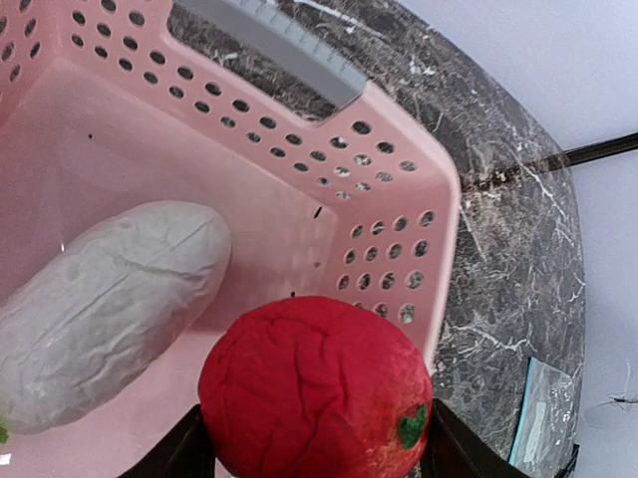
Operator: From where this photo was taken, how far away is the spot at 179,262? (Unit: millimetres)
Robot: 112 mm.
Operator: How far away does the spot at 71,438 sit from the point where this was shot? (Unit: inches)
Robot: 4.4 in.
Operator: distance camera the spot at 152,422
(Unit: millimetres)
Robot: 135 mm.
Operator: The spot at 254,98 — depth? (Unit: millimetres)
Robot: 136 mm.
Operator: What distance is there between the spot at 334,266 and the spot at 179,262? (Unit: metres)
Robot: 0.099 m.
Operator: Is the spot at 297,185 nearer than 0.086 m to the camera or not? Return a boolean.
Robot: False
